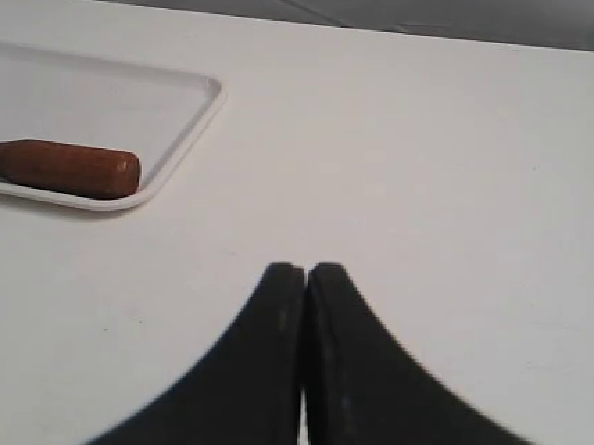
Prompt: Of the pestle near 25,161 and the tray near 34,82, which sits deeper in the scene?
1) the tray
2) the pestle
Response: 1

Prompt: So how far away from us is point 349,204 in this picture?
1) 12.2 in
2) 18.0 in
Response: 2

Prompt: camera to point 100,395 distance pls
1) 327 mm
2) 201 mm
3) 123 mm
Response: 1

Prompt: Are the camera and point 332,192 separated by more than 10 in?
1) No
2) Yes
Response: 2

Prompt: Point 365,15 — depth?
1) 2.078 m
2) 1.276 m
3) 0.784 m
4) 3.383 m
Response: 3

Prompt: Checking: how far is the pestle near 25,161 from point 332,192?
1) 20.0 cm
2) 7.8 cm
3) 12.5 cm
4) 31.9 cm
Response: 1

